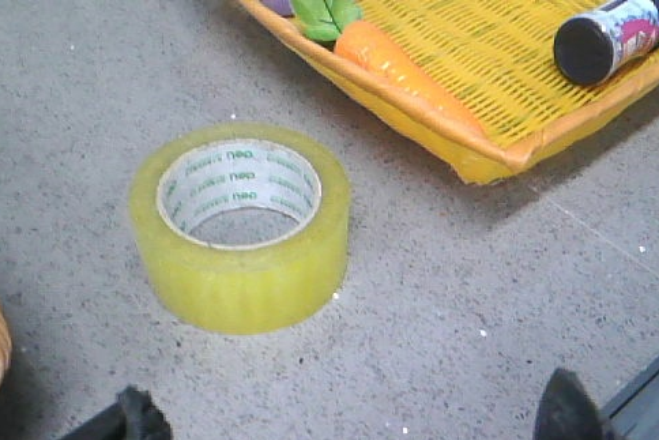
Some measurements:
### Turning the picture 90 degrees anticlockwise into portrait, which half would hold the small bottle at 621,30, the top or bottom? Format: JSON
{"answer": "top"}

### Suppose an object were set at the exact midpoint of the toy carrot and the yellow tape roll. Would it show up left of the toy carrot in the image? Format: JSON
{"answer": "yes"}

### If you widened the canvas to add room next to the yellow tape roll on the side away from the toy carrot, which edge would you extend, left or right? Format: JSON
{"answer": "left"}

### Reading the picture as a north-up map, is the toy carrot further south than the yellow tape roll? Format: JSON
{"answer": "no"}

